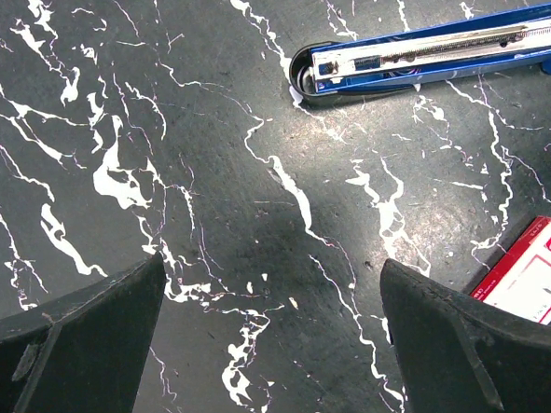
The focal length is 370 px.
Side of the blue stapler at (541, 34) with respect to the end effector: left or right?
Pretty sure it's right.
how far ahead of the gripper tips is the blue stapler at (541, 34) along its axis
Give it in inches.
That'd be 4.1 inches.
